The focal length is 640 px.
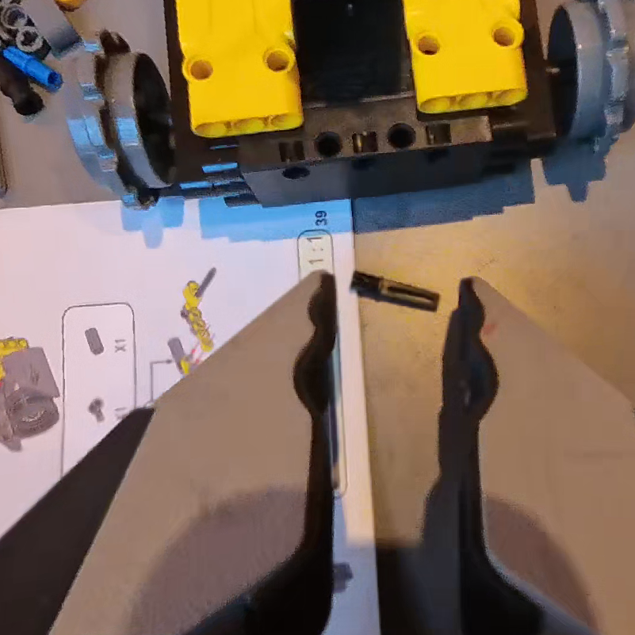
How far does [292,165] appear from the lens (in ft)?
0.472

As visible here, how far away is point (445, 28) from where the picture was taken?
0.135 metres

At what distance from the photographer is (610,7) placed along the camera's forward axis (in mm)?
131

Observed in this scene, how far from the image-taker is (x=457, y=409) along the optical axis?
160 mm

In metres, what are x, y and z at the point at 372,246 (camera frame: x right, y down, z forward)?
(0.017, -0.019, 0.170)

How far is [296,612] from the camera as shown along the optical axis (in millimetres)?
72

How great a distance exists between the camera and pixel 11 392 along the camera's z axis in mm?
176

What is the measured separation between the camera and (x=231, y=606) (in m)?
0.068

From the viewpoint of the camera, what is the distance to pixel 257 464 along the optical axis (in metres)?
0.085

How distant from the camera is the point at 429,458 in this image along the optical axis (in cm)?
15.9
